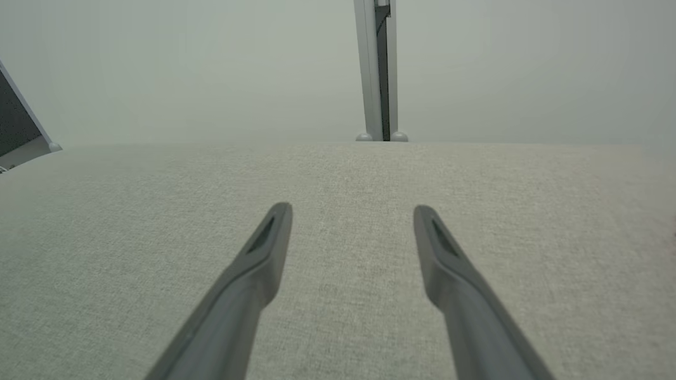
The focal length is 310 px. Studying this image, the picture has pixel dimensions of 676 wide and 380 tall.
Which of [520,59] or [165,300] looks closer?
[165,300]

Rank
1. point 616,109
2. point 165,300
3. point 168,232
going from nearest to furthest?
1. point 165,300
2. point 168,232
3. point 616,109

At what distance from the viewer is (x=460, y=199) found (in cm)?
25.2

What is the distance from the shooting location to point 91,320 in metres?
0.199

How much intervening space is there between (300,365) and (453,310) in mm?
112

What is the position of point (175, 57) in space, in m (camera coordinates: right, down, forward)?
(-0.350, -0.287, 0.694)

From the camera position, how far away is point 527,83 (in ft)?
1.808

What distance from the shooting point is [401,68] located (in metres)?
0.600

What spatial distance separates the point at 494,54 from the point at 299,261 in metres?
0.534

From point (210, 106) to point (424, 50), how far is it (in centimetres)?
49.1

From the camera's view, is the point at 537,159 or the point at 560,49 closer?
the point at 537,159

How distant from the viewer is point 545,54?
519mm

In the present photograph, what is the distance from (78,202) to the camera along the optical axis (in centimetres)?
33.6

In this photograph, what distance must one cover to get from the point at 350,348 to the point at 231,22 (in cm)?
65.7

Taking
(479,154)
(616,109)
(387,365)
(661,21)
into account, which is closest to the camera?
(387,365)

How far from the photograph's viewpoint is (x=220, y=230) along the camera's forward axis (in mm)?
255

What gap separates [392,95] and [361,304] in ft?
1.751

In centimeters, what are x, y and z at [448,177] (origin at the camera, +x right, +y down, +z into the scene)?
(10.3, -1.3, 28.7)

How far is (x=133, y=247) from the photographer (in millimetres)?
253

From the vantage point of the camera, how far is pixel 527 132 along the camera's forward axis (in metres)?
0.598

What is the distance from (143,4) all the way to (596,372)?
0.859 m

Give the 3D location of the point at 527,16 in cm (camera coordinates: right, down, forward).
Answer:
(31.5, -28.9, 49.9)

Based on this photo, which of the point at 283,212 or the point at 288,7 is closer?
the point at 283,212
